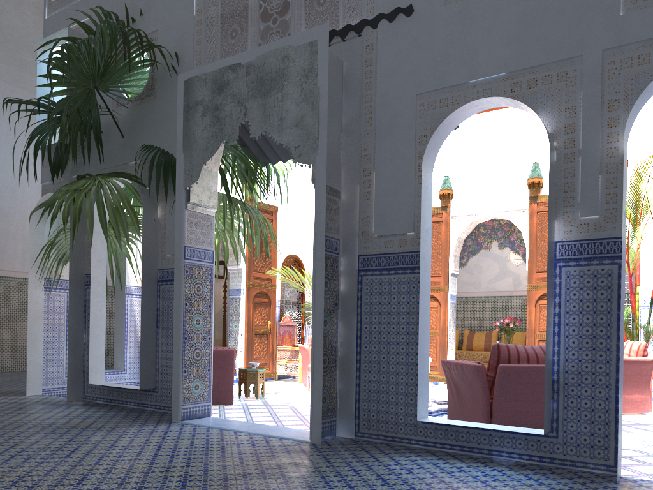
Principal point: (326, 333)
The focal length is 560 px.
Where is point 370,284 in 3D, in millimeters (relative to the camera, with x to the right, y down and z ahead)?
(260, -292, 3325)

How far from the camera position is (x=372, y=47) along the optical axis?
3.33m

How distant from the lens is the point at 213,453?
288 centimetres

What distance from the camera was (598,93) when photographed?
2.64 m

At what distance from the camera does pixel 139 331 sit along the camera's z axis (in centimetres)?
627

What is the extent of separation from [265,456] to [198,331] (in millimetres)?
1394

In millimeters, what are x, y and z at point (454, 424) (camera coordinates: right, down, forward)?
(663, 471, 2882)

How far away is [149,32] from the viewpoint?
4.45m

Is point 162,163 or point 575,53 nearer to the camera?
point 575,53

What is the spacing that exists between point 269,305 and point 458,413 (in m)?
4.55

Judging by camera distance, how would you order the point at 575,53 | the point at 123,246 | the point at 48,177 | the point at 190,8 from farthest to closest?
the point at 123,246, the point at 48,177, the point at 190,8, the point at 575,53

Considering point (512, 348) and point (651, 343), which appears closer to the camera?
point (512, 348)

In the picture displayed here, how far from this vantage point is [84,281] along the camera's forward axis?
16.1 feet

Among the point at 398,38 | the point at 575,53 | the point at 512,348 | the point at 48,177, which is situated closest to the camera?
the point at 575,53

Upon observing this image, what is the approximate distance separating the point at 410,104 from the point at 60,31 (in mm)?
3575

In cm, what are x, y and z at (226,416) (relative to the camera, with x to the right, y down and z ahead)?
(-85, 71, 472)

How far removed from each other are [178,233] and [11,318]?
5242 millimetres

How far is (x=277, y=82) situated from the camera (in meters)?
3.35

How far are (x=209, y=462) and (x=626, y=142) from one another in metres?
2.44

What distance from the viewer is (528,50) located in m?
2.82

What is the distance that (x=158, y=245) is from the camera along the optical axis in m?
4.38

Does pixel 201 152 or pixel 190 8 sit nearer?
pixel 201 152

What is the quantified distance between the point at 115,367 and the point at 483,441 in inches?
179
